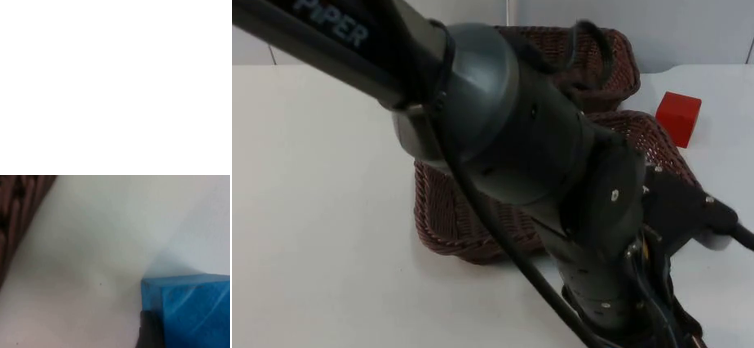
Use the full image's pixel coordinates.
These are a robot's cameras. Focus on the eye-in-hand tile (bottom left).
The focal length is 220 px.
Q1. How far into the scene is pixel 52,282, counting from the camera? No need to be exact.
A1. It's 0.14 m away.

Q2. How far into the scene is pixel 74,304, counting from the camera? No need to be exact.
A2. It's 0.14 m away.

Q3. How far into the scene is the cube near 190,308, counting from the camera? No need to be exact.
A3. It's 0.10 m away.

Q4. How far into the scene is pixel 153,276, counting from the camera? No need to be exact.
A4. It's 0.14 m away.

Q5. How far into the scene is pixel 68,254, counting from the camera? No need to be exact.
A5. It's 0.14 m away.

Q6. How far into the scene is pixel 104,304, counting from the camera? No need to be exact.
A6. It's 0.14 m away.

